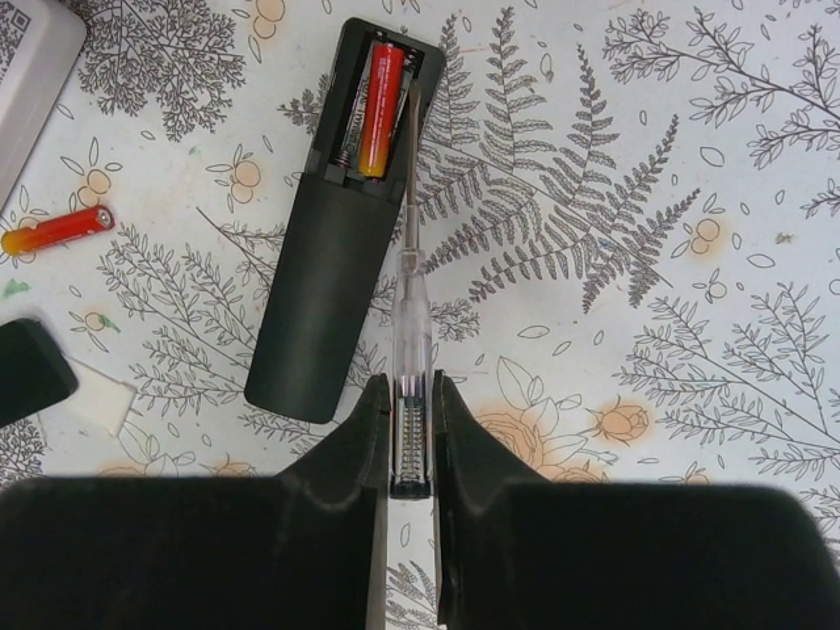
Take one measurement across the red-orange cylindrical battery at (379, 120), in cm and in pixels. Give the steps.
Physical span ≈ 4.4 cm
Edges: (372, 177), (389, 45)
Span in the image = √((389 - 372)² + (177 - 45)²) = 133 px
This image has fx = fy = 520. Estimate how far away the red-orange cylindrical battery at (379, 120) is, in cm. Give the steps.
Depth = focal length × physical span / span in the image = 520 × 4.4 / 133 = 17.2 cm
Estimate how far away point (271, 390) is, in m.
0.207
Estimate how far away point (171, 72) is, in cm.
19.1
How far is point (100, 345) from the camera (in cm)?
22.0
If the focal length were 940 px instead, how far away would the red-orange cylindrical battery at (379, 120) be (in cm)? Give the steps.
Depth = focal length × physical span / span in the image = 940 × 4.4 / 133 = 31.1 cm
